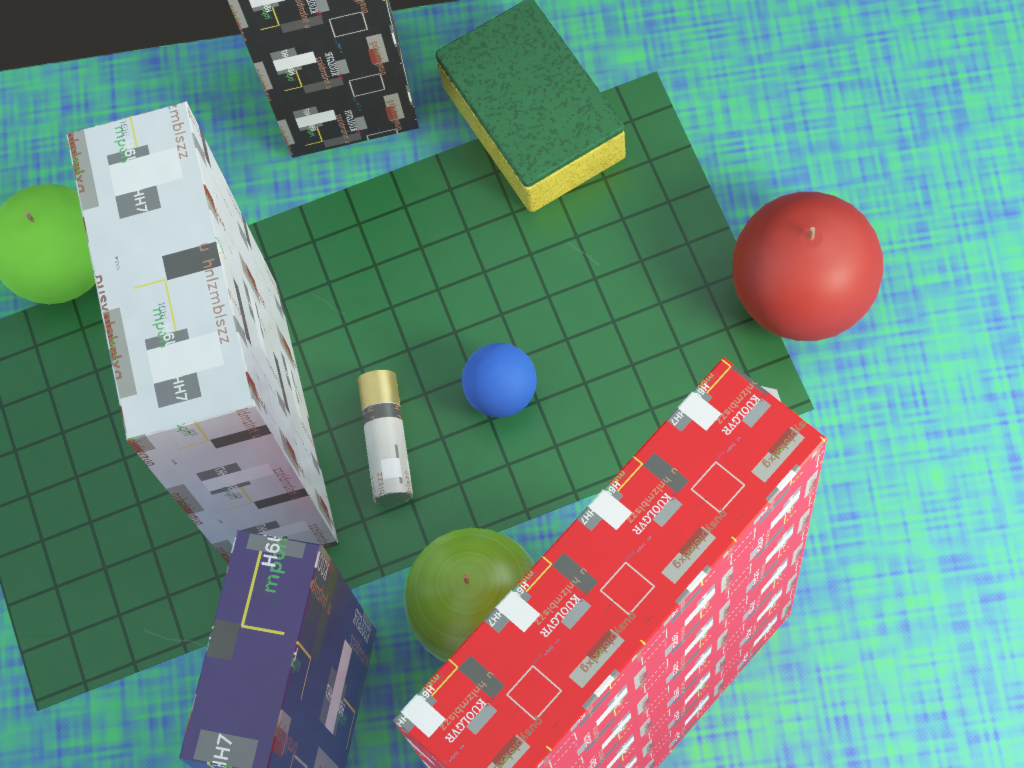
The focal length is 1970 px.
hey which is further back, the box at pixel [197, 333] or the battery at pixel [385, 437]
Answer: battery
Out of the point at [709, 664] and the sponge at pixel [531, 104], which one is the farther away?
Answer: sponge at pixel [531, 104]
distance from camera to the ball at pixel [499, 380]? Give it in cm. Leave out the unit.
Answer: 103
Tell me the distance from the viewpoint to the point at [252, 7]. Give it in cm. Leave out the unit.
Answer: 98
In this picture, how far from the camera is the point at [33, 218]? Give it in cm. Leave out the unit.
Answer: 106
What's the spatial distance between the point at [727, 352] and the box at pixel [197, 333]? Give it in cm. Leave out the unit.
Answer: 33
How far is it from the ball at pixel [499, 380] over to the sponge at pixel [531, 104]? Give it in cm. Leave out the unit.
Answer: 16
